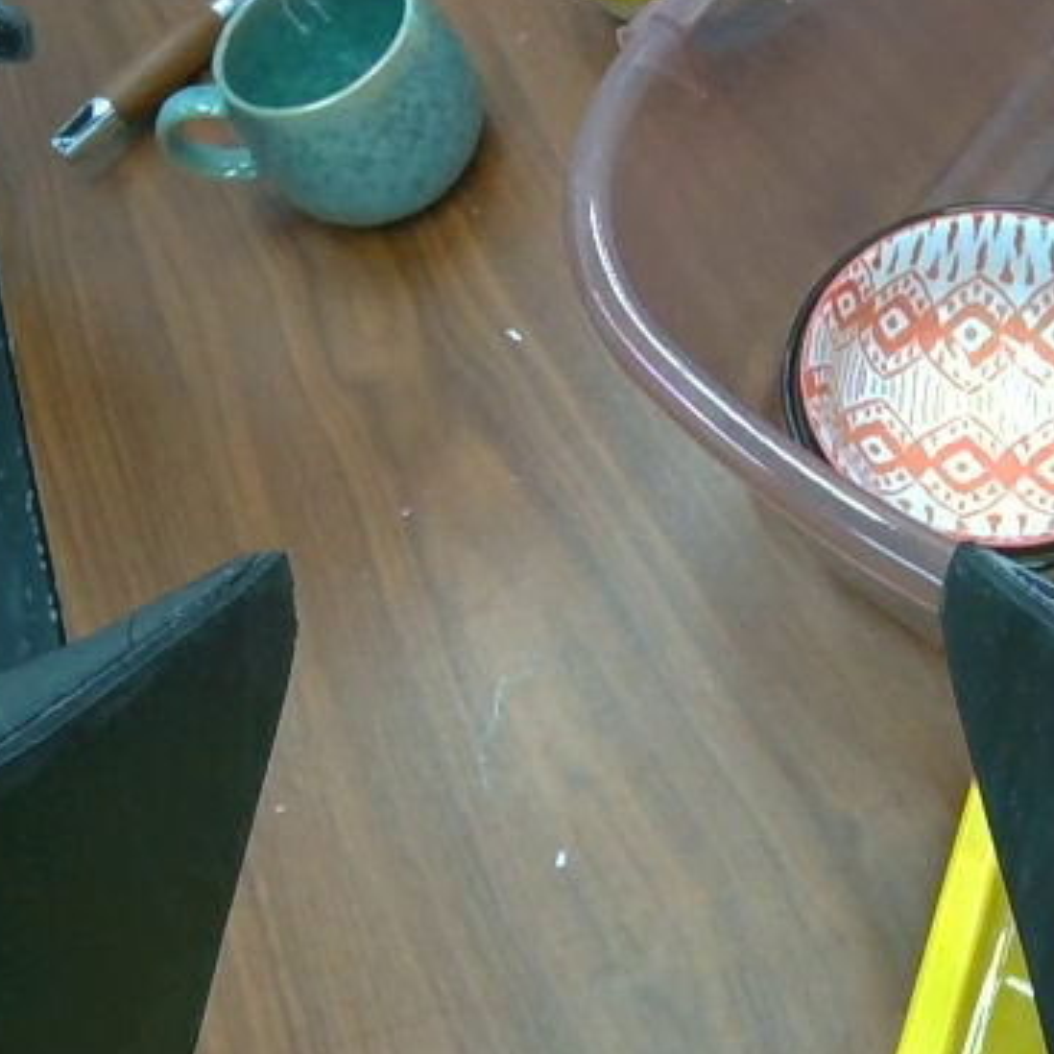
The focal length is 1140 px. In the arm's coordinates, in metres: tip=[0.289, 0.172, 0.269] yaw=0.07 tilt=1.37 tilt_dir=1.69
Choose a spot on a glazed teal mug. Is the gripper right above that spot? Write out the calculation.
Glazed teal mug: pixel (367, 139)
Where the gripper would land: (804, 852)
Error right in the picture ≈ -0.151 m
Error up in the picture ≈ 0.274 m
Picture right, in the arm's axes = (cos(yaw), sin(yaw)) = (cos(0.07), sin(0.07)) = (0.998, 0.070)
Picture up, in the arm's axes = (-sin(yaw), cos(yaw)) = (-0.070, 0.998)
Move = error right × picture right + error up × picture up = -0.151 × (0.998, 0.070) + 0.274 × (-0.070, 0.998) = (-0.170, 0.263) m
New position = tip + move = (0.289, 0.172) + (-0.170, 0.263) = (0.119, 0.435) m
Length of the move = √((-0.170)² + 0.263²) = 0.313 m
Lined up (within 0.02 m)? 0.313 ≥ 0.02, so no
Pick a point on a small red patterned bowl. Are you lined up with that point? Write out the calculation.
Small red patterned bowl: pixel (994, 370)
Where the gripper would land: (804, 852)
Error right in the picture ≈ 0.081 m
Error up in the picture ≈ 0.153 m
Picture right, in the arm's axes = (cos(yaw), sin(yaw)) = (cos(0.07), sin(0.07)) = (0.998, 0.070)
Picture up, in the arm's axes = (-sin(yaw), cos(yaw)) = (-0.070, 0.998)
Move = error right × picture right + error up × picture up = 0.081 × (0.998, 0.070) + 0.153 × (-0.070, 0.998) = (0.070, 0.158) m
New position = tip + move = (0.289, 0.172) + (0.070, 0.158) = (0.359, 0.330) m
Length of the move = √(0.070² + 0.158²) = 0.173 m
Lined up (within 0.02 m)? 0.173 ≥ 0.02, so no
